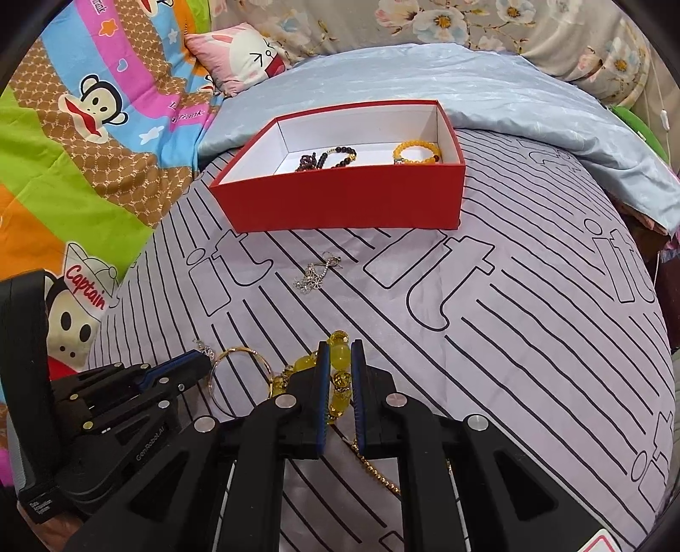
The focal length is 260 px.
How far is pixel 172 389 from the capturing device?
0.124m

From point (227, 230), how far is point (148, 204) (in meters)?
0.292

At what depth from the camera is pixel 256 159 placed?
0.292 meters

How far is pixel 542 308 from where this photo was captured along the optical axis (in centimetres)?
15.4

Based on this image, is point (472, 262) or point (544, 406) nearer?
point (544, 406)

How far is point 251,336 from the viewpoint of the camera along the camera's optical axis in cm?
19.7

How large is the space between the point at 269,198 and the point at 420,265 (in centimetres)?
14.3

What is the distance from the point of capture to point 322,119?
12.32 inches

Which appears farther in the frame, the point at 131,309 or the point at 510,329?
the point at 131,309

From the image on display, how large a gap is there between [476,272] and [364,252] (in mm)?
93

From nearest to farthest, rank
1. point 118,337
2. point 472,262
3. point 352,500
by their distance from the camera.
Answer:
1. point 352,500
2. point 472,262
3. point 118,337

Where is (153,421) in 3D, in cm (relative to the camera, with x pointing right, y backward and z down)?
(-8.6, -8.5, 6.2)

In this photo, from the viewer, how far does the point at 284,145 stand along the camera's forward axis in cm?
35.2

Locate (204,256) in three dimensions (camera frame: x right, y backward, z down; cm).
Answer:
(-15.3, -26.5, -3.3)

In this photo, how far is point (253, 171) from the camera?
28.7 centimetres

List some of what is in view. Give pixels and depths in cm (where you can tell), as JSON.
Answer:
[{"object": "dark bead bracelet", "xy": [327, 159]}, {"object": "pale blue quilt", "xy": [467, 85], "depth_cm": 38.7}, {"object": "red box", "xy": [340, 199], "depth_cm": 21.1}, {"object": "thin gold bangle", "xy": [239, 374]}, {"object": "cartoon blanket", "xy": [85, 148]}, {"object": "striped sheet", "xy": [510, 339], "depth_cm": 15.1}]

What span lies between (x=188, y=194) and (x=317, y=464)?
1.417 ft

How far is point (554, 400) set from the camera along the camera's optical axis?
0.386 ft
